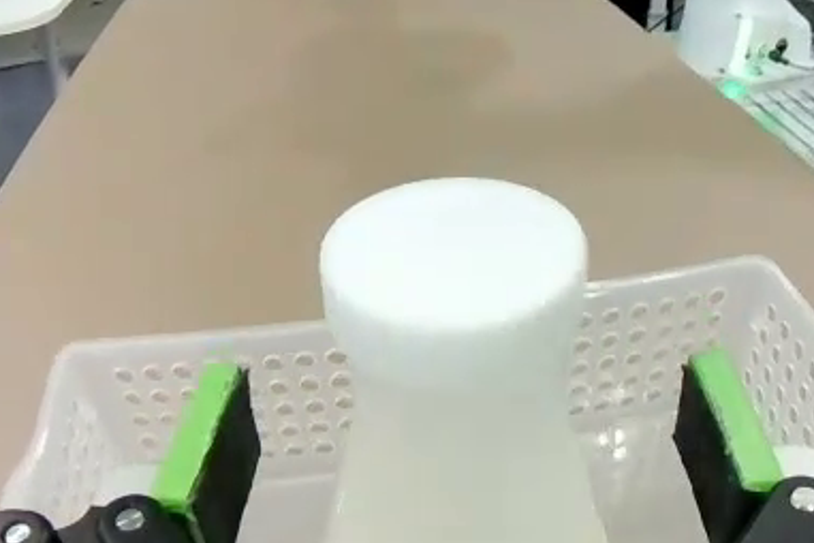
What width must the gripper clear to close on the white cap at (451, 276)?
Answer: roughly 0.048m
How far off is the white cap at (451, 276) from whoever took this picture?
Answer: roughly 0.136m
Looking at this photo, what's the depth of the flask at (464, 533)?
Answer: roughly 0.147m
